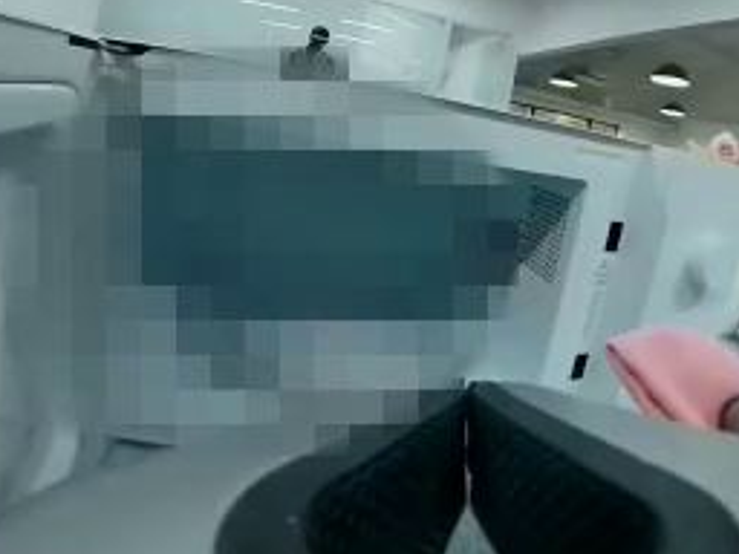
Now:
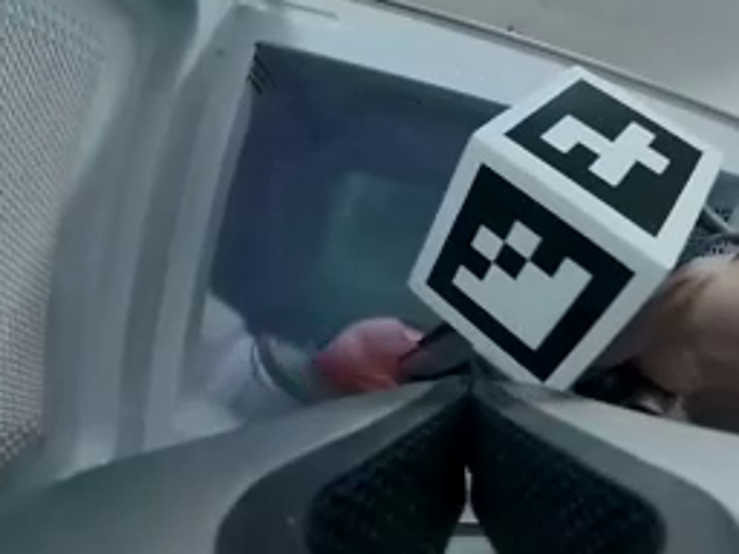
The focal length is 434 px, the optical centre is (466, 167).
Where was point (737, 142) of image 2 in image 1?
[571, 145]
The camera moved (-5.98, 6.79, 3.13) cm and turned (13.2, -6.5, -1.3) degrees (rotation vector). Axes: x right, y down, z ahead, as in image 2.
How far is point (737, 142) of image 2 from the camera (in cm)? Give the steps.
Match in image 1: (571, 145)
Lens distortion: too large to triangulate
Depth: about 23.1 cm
